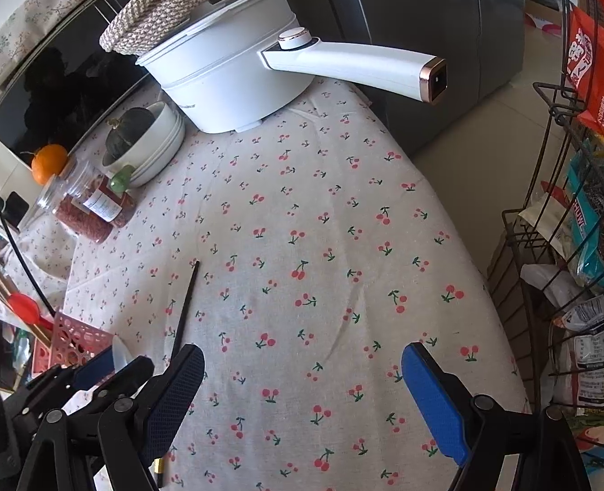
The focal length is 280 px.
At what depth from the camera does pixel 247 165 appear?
333 millimetres

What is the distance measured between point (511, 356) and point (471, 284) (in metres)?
0.063

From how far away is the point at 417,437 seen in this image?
0.136 meters

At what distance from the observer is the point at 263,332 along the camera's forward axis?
219mm

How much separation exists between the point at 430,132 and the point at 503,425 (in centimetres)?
68.4

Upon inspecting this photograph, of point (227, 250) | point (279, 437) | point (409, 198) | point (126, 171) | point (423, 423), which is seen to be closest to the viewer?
point (423, 423)

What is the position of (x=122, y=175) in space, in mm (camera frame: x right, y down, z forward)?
(-262, -110, 336)

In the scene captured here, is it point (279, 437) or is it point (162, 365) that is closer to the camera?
point (279, 437)

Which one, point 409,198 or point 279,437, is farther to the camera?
point 409,198

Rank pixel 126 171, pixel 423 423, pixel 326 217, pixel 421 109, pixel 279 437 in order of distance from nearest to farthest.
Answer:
pixel 423 423 < pixel 279 437 < pixel 326 217 < pixel 126 171 < pixel 421 109

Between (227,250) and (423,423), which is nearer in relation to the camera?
(423,423)

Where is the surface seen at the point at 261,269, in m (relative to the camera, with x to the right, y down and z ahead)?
(-0.037, 0.021, 0.251)

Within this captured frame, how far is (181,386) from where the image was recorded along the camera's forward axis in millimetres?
84

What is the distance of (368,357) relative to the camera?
17.9 centimetres

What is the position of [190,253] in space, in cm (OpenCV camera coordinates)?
(-12.6, 0.8, 29.6)

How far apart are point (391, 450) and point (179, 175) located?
0.423m

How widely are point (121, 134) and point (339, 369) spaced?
45.1cm

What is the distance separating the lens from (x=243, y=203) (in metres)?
0.301

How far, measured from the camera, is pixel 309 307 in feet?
0.706

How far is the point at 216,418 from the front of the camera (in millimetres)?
192

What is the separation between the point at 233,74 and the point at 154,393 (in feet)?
1.106

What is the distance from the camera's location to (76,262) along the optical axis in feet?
1.335

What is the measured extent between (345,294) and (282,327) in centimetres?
5.7
